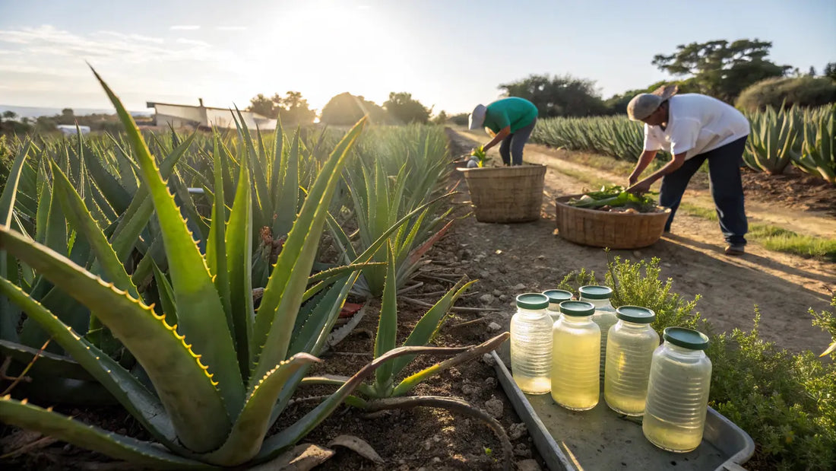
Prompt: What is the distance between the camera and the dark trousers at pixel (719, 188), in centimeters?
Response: 339.2 cm.

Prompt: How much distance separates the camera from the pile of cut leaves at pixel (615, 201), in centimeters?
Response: 339.0 cm.

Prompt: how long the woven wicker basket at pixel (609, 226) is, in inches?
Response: 26.2 in.

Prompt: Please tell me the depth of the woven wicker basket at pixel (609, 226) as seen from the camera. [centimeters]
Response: 317.5 cm.

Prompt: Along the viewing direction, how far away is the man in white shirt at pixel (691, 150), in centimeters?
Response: 345.5 cm.

